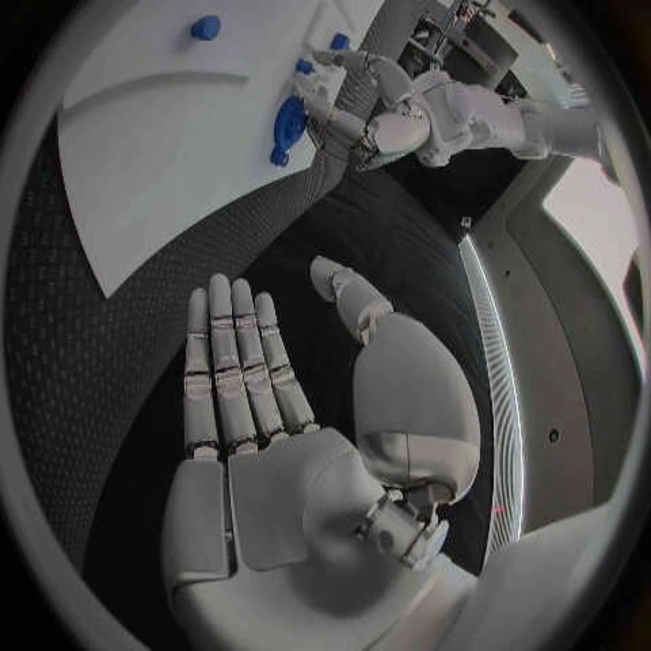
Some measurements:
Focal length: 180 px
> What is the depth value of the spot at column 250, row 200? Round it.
Around 24 centimeters.
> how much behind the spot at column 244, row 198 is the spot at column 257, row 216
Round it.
by 6 centimeters
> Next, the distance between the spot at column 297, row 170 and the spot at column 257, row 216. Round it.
My estimate is 11 centimeters.
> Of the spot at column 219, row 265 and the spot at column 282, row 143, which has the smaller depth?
The spot at column 282, row 143.
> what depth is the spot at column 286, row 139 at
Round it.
I'd estimate 19 centimeters.
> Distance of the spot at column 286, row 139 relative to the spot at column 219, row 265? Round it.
I'd say 18 centimeters.
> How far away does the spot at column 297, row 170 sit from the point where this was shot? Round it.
That's 30 centimeters.
